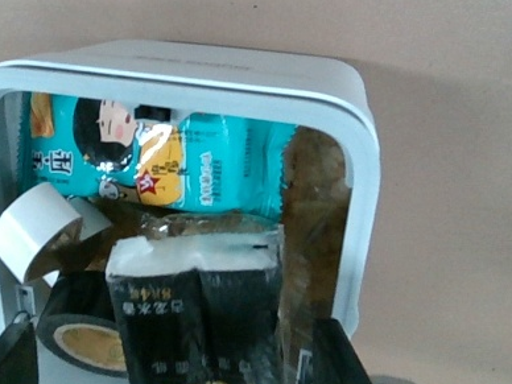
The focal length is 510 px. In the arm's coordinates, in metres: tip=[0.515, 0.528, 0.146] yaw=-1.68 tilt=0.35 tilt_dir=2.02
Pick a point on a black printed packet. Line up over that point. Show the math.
Black printed packet: at (199, 343)
Going straight down, the gripper lands at: (175, 333)
Offset right in the picture: about 0.010 m
Offset up in the picture: about 0.002 m
Picture right, in the arm's axes = (cos(yaw), sin(yaw)) = (cos(-1.68), sin(-1.68)) = (-0.109, -0.994)
Picture up, in the arm's axes = (-sin(yaw), cos(yaw)) = (0.994, -0.109)
Move = offset right * picture right + offset up * picture up = 0.010 * (-0.109, -0.994) + 0.002 * (0.994, -0.109) = (0.001, -0.010) m
Goal = tip + move = (0.515, 0.528) + (0.001, -0.010) = (0.516, 0.518) m
Distance to move = sqrt(0.001^2 + (-0.010)^2) = 0.010 m
Lined up to begin with (within 0.02 m)? 0.010 < 0.02, so yes
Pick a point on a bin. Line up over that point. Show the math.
Bin: at (178, 73)
Going straight down, the gripper lands at: (175, 333)
Offset right in the picture: about -0.009 m
Offset up in the picture: about 0.078 m
Picture right, in the arm's axes = (cos(yaw), sin(yaw)) = (cos(-1.68), sin(-1.68)) = (-0.109, -0.994)
Picture up, in the arm's axes = (-sin(yaw), cos(yaw)) = (0.994, -0.109)
Move = offset right * picture right + offset up * picture up = -0.009 * (-0.109, -0.994) + 0.078 * (0.994, -0.109) = (0.079, 0.000) m
Goal = tip + move = (0.515, 0.528) + (0.079, 0.000) = (0.594, 0.528) m
Distance to move = sqrt(0.079^2 + 0.000^2) = 0.079 m
Lined up to begin with (within 0.02 m)? 0.079 >= 0.02, so no
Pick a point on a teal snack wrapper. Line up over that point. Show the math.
Teal snack wrapper: at (160, 159)
Going straight down, the gripper lands at: (175, 333)
Offset right in the picture: about -0.019 m
Offset up in the picture: about 0.044 m
Picture right, in the arm's axes = (cos(yaw), sin(yaw)) = (cos(-1.68), sin(-1.68)) = (-0.109, -0.994)
Picture up, in the arm's axes = (-sin(yaw), cos(yaw)) = (0.994, -0.109)
Move = offset right * picture right + offset up * picture up = -0.019 * (-0.109, -0.994) + 0.044 * (0.994, -0.109) = (0.046, 0.014) m
Goal = tip + move = (0.515, 0.528) + (0.046, 0.014) = (0.561, 0.542) m
Distance to move = sqrt(0.046^2 + 0.014^2) = 0.048 m
Lined up to begin with (within 0.02 m)? 0.048 >= 0.02, so no
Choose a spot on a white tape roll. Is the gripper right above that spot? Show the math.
White tape roll: at (36, 232)
Going straight down, the gripper lands at: (175, 333)
Offset right in the picture: about -0.056 m
Offset up in the picture: about 0.023 m
Picture right, in the arm's axes = (cos(yaw), sin(yaw)) = (cos(-1.68), sin(-1.68)) = (-0.109, -0.994)
Picture up, in the arm's axes = (-sin(yaw), cos(yaw)) = (0.994, -0.109)
Move = offset right * picture right + offset up * picture up = -0.056 * (-0.109, -0.994) + 0.023 * (0.994, -0.109) = (0.029, 0.053) m
Goal = tip + move = (0.515, 0.528) + (0.029, 0.053) = (0.544, 0.581) m
Distance to move = sqrt(0.029^2 + 0.053^2) = 0.060 m
Lined up (within 0.02 m)? 0.060 >= 0.02, so no
